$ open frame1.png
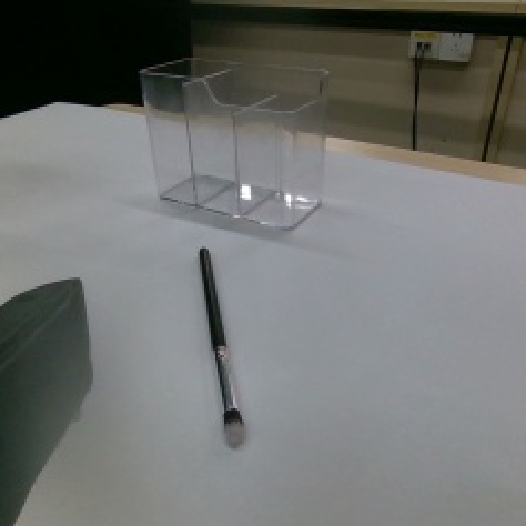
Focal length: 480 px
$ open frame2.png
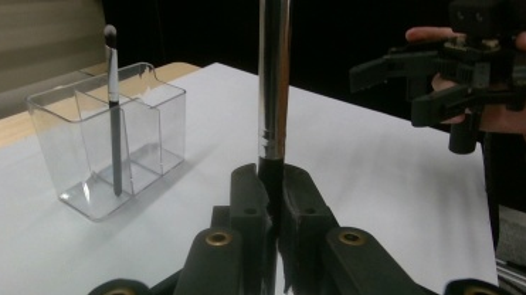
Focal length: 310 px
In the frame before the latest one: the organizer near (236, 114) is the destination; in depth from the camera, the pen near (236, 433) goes farther
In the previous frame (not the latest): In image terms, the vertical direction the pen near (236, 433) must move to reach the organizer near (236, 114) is up.
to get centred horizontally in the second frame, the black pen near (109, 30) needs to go right.
